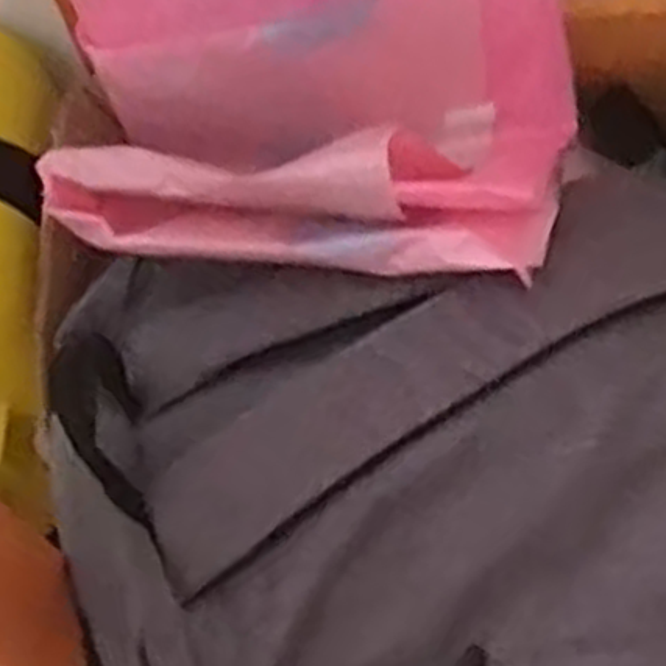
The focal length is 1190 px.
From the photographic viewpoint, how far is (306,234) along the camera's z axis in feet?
1.905

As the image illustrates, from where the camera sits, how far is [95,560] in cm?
53.6

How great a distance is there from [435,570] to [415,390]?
82mm

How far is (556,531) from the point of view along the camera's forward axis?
0.545m

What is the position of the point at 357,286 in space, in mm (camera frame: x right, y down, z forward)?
(13, -23, 598)

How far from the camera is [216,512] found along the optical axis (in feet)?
1.748

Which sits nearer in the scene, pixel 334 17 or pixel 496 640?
pixel 496 640

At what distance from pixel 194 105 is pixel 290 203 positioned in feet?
0.351

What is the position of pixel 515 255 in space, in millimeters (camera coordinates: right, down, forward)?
(87, -37, 561)

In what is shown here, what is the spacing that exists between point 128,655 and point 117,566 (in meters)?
0.040

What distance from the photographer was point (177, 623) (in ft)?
1.704

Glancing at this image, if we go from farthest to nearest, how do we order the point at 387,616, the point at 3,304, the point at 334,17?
1. the point at 3,304
2. the point at 334,17
3. the point at 387,616

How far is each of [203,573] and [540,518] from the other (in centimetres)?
15.5

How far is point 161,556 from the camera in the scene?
20.86 inches

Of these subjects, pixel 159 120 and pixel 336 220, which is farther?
pixel 159 120

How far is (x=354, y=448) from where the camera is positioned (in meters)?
0.534

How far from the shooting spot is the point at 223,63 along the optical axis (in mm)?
612

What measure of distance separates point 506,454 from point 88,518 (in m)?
0.192

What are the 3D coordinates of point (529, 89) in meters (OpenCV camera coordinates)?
(0.114, -0.141, 0.685)

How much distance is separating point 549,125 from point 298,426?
27.3 centimetres

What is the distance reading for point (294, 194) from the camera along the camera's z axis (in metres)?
0.567

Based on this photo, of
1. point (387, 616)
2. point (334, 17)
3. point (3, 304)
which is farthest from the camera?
point (3, 304)

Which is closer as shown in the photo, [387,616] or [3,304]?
[387,616]
